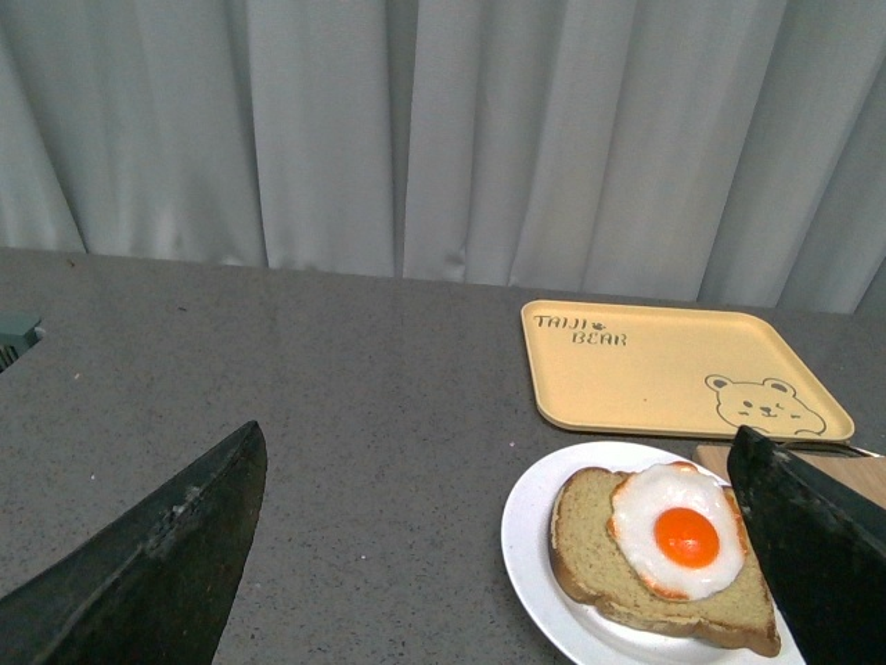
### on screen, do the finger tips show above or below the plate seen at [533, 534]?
Above.

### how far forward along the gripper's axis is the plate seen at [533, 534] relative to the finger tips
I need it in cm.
19.3 cm.

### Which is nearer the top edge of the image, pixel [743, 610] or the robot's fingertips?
The robot's fingertips.

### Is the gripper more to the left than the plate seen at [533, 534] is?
Yes.

